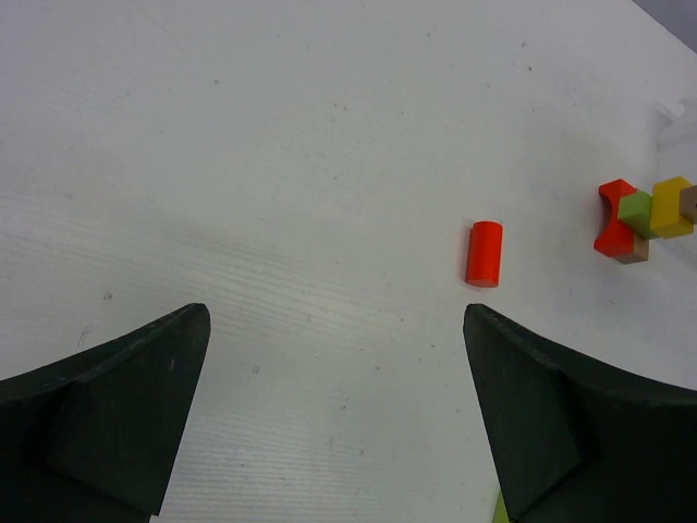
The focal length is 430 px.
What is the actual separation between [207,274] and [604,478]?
0.229 metres

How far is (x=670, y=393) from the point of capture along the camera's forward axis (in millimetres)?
68

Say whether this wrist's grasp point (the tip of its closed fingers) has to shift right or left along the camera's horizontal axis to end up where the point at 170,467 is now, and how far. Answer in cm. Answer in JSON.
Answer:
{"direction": "left", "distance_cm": 4.5}

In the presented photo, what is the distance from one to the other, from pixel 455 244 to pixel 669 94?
0.460 metres

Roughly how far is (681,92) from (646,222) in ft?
1.036

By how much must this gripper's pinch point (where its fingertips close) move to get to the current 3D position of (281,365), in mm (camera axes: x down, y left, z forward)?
(38, 38, 116)

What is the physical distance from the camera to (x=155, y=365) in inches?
4.37

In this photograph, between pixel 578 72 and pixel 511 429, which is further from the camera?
pixel 578 72

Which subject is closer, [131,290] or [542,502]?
[542,502]

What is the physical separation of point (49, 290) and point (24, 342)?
0.028 m

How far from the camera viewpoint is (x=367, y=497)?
274 millimetres

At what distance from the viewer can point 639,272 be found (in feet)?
1.522

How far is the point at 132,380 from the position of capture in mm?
100

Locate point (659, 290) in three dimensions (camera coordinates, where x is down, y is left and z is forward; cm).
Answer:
(2.9, -34.6, 47.7)

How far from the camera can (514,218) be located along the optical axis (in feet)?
1.266

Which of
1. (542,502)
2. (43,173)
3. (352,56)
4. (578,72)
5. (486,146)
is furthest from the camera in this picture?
(578,72)

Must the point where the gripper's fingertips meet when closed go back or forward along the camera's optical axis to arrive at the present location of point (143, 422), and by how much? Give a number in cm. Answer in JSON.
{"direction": "back", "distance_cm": 4.3}

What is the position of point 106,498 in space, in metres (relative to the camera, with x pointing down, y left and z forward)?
(0.050, 0.054, 0.090)

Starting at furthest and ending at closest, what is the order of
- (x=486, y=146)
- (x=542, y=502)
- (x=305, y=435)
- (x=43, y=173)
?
(x=486, y=146), (x=305, y=435), (x=43, y=173), (x=542, y=502)

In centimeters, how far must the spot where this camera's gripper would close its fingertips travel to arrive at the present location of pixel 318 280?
14.0

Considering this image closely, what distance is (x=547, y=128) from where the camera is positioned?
43.3 cm

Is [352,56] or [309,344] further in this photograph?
[352,56]

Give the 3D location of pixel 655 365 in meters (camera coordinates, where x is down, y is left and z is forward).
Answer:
(0.107, -0.319, 0.447)

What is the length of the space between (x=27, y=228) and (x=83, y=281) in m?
0.038

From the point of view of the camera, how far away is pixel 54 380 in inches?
3.20

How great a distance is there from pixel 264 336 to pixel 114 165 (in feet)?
0.431

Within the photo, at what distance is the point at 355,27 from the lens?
1.116ft
